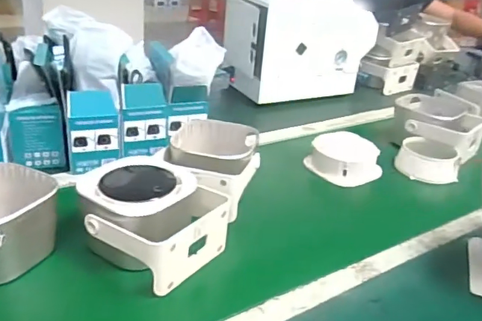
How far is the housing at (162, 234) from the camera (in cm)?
68.2
